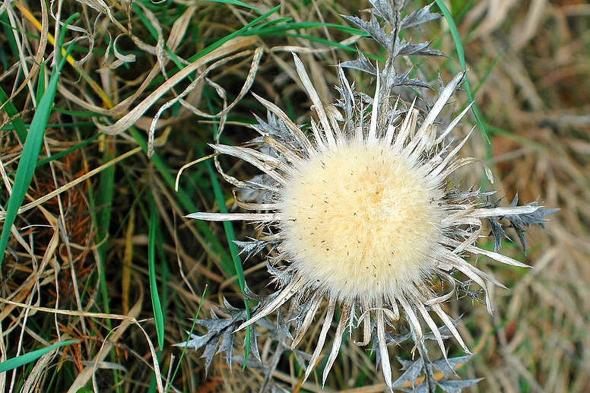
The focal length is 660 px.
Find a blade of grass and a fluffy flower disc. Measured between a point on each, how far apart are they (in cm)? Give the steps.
Blade of grass: pixel (152, 272), depth ≈ 18.4 cm
Fluffy flower disc: pixel (365, 218), depth ≈ 15.9 cm
Gap in the image plane ≈ 6.2 cm
Depth gap = 18.4 - 15.9 = 2.5 cm
Straight-line distance = sqrt(gap in the image plane^2 + depth gap^2) = sqrt(6.2^2 + 2.5^2) = 6.7 cm
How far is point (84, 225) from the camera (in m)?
0.20
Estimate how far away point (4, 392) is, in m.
0.18
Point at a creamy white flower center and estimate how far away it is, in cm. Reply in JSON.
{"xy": [362, 221], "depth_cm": 15.9}
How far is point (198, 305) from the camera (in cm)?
20.9
